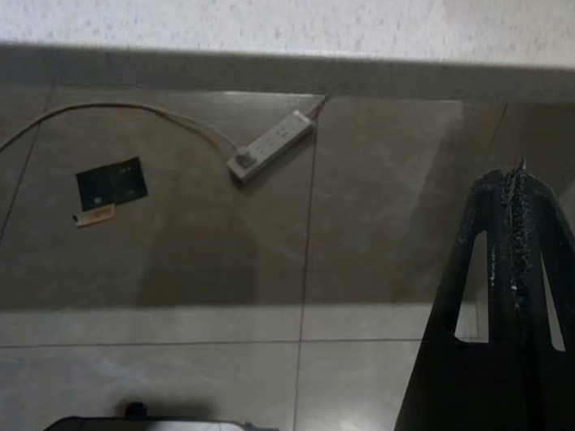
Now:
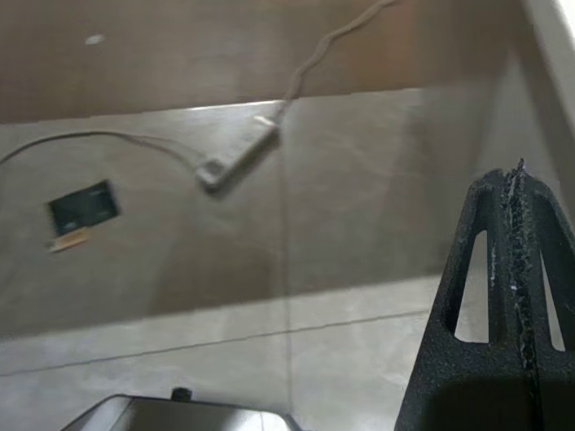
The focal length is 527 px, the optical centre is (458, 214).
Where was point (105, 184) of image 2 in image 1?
[136, 162]
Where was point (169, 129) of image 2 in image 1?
[206, 112]
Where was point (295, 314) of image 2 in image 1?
[309, 323]
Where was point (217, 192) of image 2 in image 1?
[246, 186]
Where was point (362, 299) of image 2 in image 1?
[378, 318]
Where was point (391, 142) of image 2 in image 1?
[425, 155]
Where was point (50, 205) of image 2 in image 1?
[79, 177]
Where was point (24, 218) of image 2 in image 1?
[52, 187]
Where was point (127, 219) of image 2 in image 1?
[153, 202]
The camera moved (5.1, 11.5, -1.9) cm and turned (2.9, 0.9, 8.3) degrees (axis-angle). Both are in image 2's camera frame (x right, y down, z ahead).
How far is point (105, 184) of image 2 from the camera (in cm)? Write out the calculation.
Match in image 1: (136, 162)
Lens distortion: small
Corrected for the turn = (136, 162) rotated by (-2.9, -0.9, -8.3) degrees = (123, 236)
Disparity in y = 236 - 184 = 52 px
Pixels from centre = 236 - 214 = 22 px
Depth = (focal length * move down - pixels from centre * move ahead) / disparity = (527 * 11.5 - 22 * (-1.9)) / 52 = (6060.5 - (-41.8)) / 52 = 6102.3 / 52 = 117.4 cm
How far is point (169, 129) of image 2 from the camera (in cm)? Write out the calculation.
Match in image 1: (206, 112)
Lens distortion: small
Corrected for the turn = (206, 112) rotated by (-2.9, -0.9, -8.3) degrees = (187, 177)
Disparity in y = 177 - 129 = 48 px
Pixels from centre = 177 - 214 = -37 px
Depth = (focal length * move down - pixels from centre * move ahead) / disparity = (527 * 11.5 - (-37) * (-1.9)) / 48 = (6060.5 - 70.3) / 48 = 5990.2 / 48 = 124.8 cm
